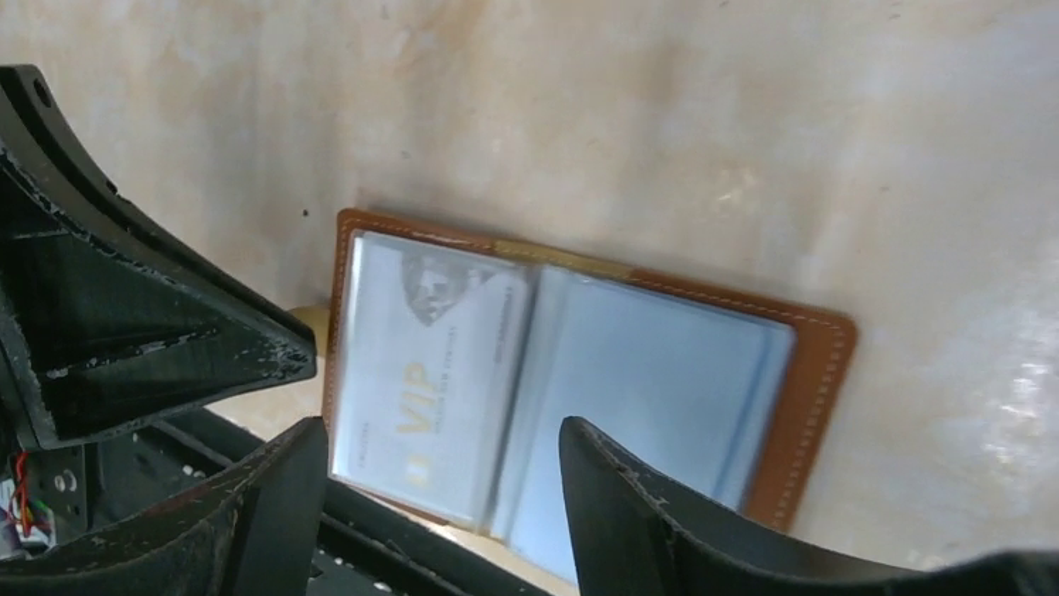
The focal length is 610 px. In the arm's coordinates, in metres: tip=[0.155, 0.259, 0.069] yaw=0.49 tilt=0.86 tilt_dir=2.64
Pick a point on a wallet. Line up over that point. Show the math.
Wallet: pixel (497, 333)
Going straight down, the gripper lands at: (527, 387)
Offset right in the picture ≈ -0.011 m
Offset up in the picture ≈ 0.016 m
Picture right, in the arm's axes = (cos(yaw), sin(yaw)) = (cos(0.49), sin(0.49)) = (0.882, 0.471)
Picture up, in the arm's axes = (-sin(yaw), cos(yaw)) = (-0.471, 0.882)
Move = offset right × picture right + offset up × picture up = -0.011 × (0.882, 0.471) + 0.016 × (-0.471, 0.882) = (-0.017, 0.009) m
Goal = tip + move = (0.155, 0.259) + (-0.017, 0.009) = (0.138, 0.268) m
Length of the move = √((-0.017)² + 0.009²) = 0.019 m
Lined up before the move (within 0.02 m)? 0.019 < 0.02, so yes
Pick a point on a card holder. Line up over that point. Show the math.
Card holder: pixel (814, 333)
Going straight down, the gripper lands at: (527, 387)
Offset right in the picture ≈ 0.074 m
Offset up in the picture ≈ 0.023 m
Picture right, in the arm's axes = (cos(yaw), sin(yaw)) = (cos(0.49), sin(0.49)) = (0.882, 0.471)
Picture up, in the arm's axes = (-sin(yaw), cos(yaw)) = (-0.471, 0.882)
Move = offset right × picture right + offset up × picture up = 0.074 × (0.882, 0.471) + 0.023 × (-0.471, 0.882) = (0.054, 0.055) m
Goal = tip + move = (0.155, 0.259) + (0.054, 0.055) = (0.209, 0.314) m
Length of the move = √(0.054² + 0.055²) = 0.077 m
Lined up before the move (within 0.02 m)? 0.077 ≥ 0.02, so no
